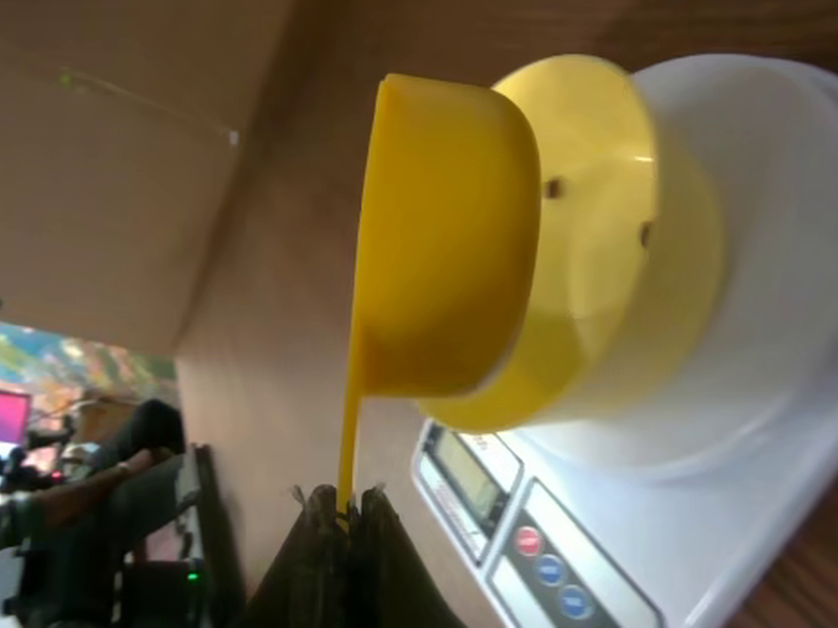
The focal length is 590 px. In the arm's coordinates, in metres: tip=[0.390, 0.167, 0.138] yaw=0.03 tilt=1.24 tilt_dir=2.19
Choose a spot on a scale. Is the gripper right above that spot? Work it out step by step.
Scale: at (619, 519)
Where the gripper would land: (766, 552)
Gap right in the picture ~ -0.041 m
Gap up in the picture ~ 0.012 m
Picture right, in the arm's axes = (cos(yaw), sin(yaw)) = (cos(0.03), sin(0.03)) = (1.000, 0.030)
Picture up, in the arm's axes = (-sin(yaw), cos(yaw)) = (-0.030, 1.000)
Move = gap right * picture right + gap up * picture up = -0.041 * (1.000, 0.030) + 0.012 * (-0.030, 1.000) = (-0.041, 0.011) m
Target = tip + move = (0.390, 0.167) + (-0.041, 0.011) = (0.349, 0.178) m
Length of the move = sqrt((-0.041)**2 + 0.011**2) = 0.042 m
Lined up (within 0.02 m)? 0.042 >= 0.02, so no
